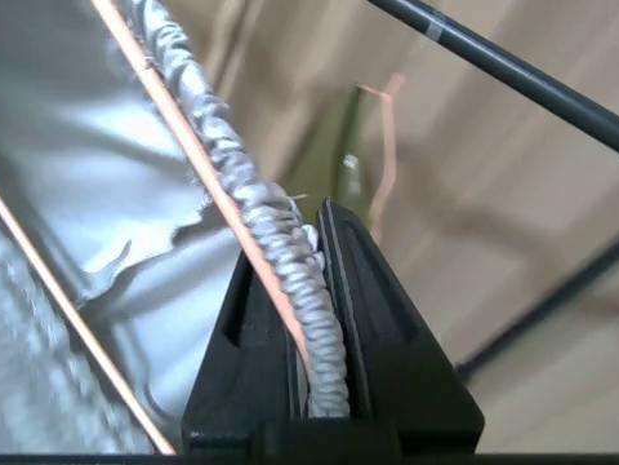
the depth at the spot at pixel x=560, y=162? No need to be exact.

54 centimetres

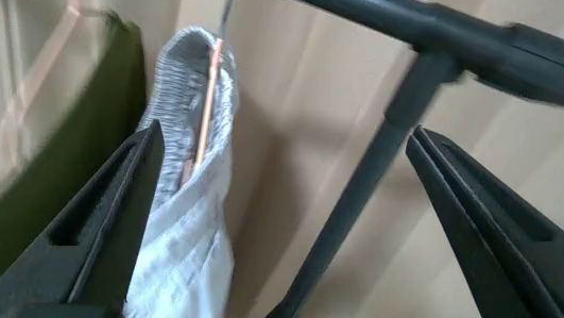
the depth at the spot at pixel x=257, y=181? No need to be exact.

56 centimetres

